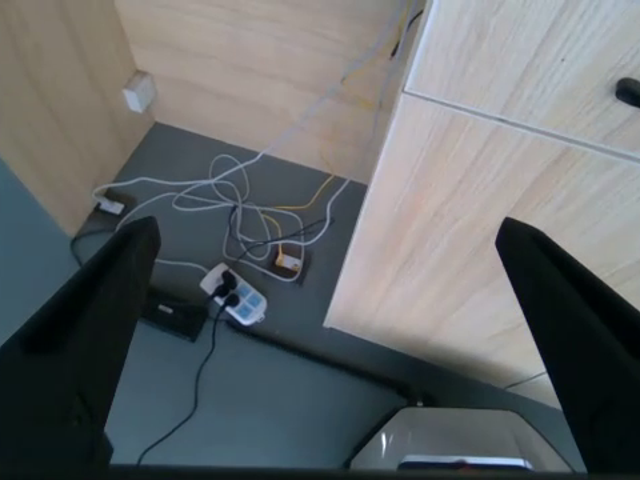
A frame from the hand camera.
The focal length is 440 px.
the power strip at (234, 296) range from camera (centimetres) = 101.7
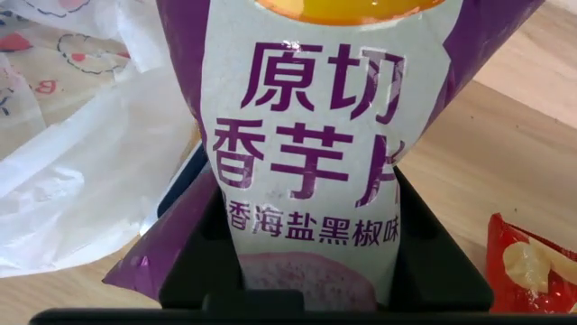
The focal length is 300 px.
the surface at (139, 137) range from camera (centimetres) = 19.6
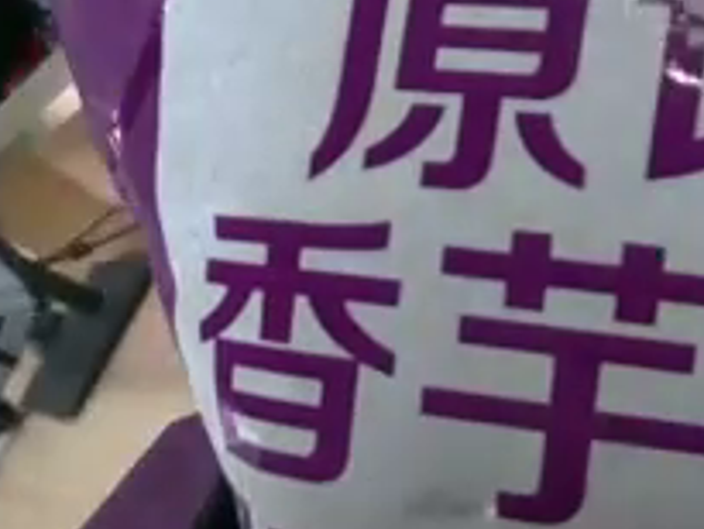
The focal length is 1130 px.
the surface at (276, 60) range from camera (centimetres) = 6.7
